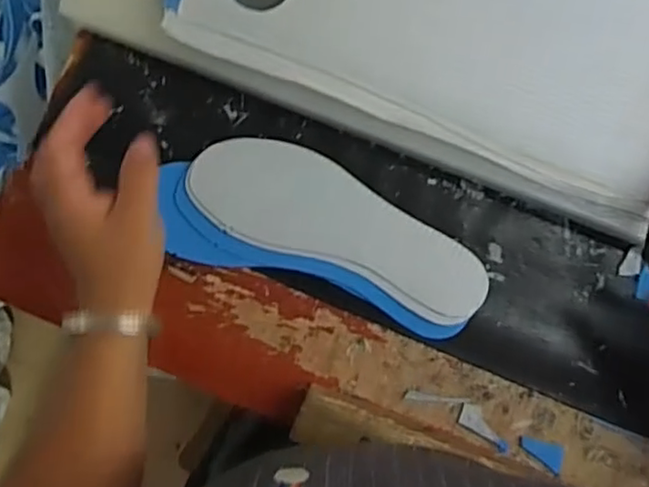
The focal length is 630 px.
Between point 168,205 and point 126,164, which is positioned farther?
point 168,205

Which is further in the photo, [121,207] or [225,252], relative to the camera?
[225,252]

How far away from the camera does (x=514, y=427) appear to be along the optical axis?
496mm

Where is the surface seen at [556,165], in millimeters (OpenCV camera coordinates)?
(179, -60, 491)

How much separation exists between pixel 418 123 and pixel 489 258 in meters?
0.124

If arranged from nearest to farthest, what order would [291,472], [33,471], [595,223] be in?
[291,472] < [33,471] < [595,223]

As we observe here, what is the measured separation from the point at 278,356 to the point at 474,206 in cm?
20.2

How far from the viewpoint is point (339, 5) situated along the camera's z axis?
0.504m

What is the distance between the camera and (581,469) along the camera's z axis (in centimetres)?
49.2

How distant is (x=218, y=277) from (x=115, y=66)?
0.209 metres

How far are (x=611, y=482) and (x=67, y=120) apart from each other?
47.0 cm

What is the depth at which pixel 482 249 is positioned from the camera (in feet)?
1.705

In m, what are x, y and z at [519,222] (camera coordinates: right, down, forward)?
(0.160, -0.017, 0.524)

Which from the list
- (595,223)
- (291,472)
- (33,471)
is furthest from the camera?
(595,223)

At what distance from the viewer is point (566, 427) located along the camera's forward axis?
49.4 centimetres

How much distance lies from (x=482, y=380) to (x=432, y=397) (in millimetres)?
41

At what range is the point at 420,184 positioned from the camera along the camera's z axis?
0.528m

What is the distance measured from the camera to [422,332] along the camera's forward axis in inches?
19.99

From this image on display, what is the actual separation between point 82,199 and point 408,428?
11.19 inches

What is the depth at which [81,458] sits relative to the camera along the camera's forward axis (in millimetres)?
383

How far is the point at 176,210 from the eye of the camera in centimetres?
51.8

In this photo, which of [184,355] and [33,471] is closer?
[33,471]

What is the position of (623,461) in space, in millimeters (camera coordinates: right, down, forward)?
(227, 165, 486)
